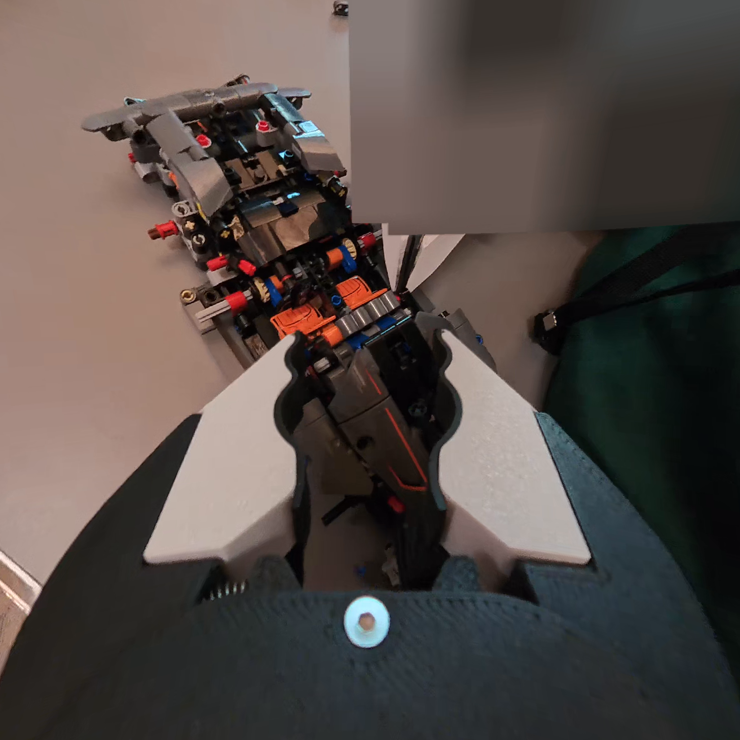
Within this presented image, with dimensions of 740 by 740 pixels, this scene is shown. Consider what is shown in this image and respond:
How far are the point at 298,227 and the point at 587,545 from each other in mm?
161

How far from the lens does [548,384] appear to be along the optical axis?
261 millimetres

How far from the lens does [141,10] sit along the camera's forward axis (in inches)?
8.41

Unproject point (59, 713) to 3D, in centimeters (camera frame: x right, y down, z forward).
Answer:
(-3.8, 4.2, 4.4)

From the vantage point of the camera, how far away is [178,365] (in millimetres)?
180

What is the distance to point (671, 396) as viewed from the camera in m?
0.179

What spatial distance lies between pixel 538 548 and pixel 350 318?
0.378ft

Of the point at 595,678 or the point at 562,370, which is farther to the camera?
the point at 562,370

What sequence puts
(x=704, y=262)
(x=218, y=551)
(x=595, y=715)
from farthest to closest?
(x=704, y=262), (x=218, y=551), (x=595, y=715)

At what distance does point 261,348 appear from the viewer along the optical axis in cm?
17.9

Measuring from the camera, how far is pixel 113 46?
203 mm

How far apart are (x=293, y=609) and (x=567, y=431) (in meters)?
0.207

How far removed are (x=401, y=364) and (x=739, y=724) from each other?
11.9 centimetres

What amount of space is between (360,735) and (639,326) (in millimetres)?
235

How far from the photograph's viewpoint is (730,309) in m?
0.168

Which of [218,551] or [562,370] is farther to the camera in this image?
[562,370]

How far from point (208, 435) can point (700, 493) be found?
20.2 centimetres

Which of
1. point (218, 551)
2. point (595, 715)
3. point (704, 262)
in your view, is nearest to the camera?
point (595, 715)

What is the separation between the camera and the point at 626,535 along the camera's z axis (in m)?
0.064

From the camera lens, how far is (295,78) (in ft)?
0.792

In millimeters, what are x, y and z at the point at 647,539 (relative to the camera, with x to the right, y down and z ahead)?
(48, 30, 63)

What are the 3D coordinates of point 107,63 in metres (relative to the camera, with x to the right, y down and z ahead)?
(-0.145, -0.168, 0.200)
